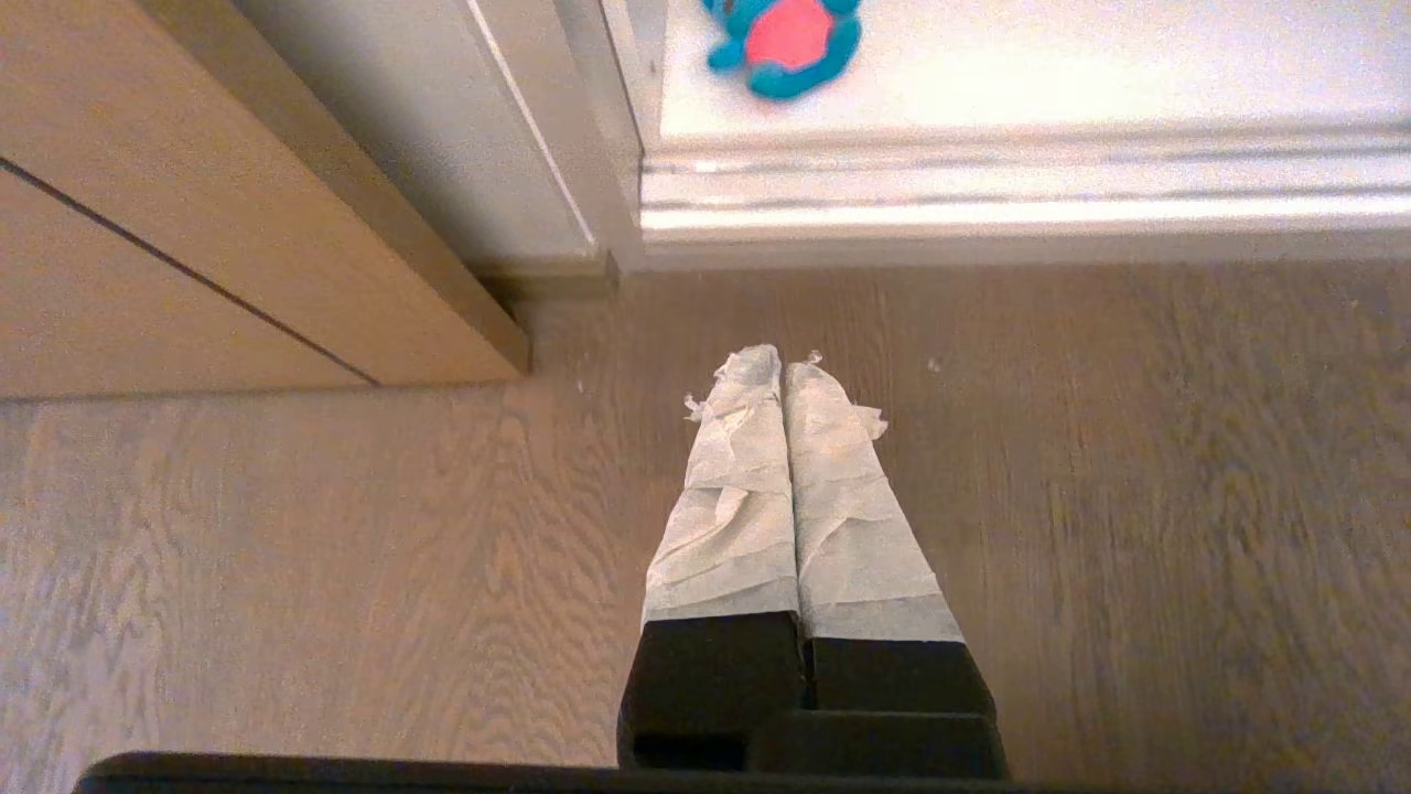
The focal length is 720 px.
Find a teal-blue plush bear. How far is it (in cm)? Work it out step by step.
Location: (796, 36)
Opposite edges: (713, 50), (855, 50)
Apparent size = 855 - 713 = 142 px
Actual size: about 13.2 cm
Depth = focal length * actual size / apparent size = 720 * 13.2 / 142 = 66.9 cm
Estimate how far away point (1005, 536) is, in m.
0.637
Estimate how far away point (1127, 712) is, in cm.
58.9
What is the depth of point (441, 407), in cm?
71.4
